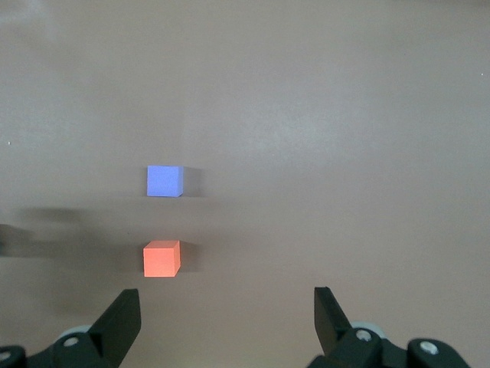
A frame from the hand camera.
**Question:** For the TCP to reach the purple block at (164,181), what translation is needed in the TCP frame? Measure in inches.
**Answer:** 5.7 in left, then 0.7 in up, then 16.7 in forward.

